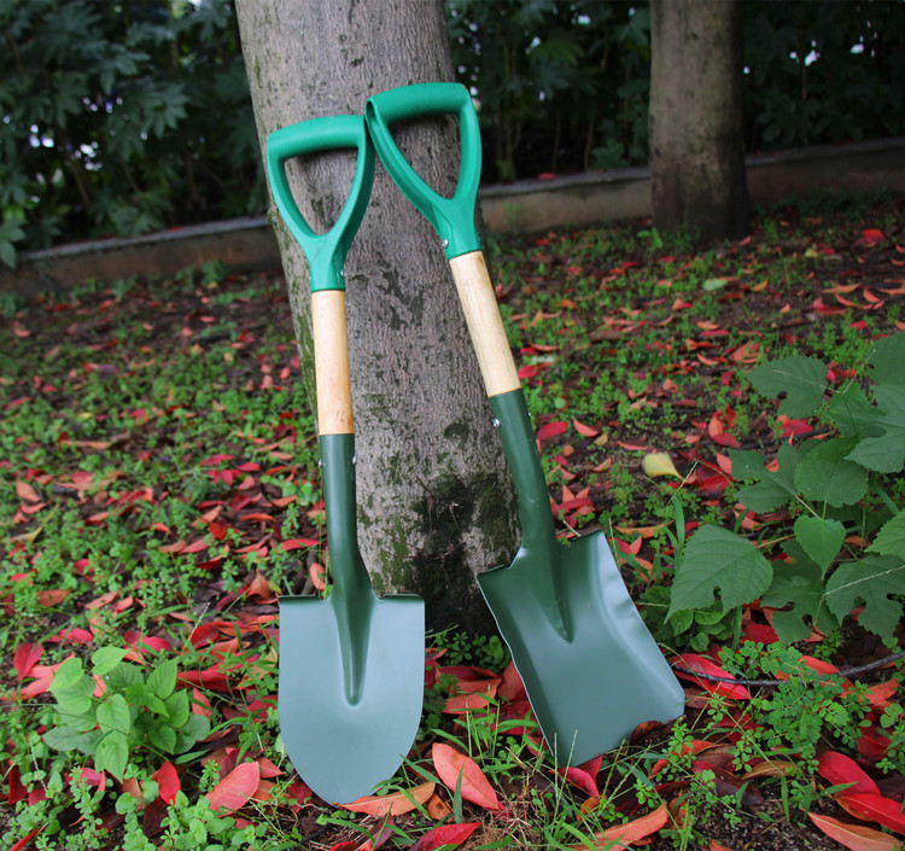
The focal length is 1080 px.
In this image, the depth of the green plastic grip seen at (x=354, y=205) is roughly 108.9 cm.
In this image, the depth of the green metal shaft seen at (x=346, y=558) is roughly 108.8 cm.
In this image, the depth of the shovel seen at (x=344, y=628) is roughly 109.5 cm.
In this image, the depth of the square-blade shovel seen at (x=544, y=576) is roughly 110.6 cm.
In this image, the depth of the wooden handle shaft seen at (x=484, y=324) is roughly 107.9 cm.
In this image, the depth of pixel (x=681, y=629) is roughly 115.2 cm.
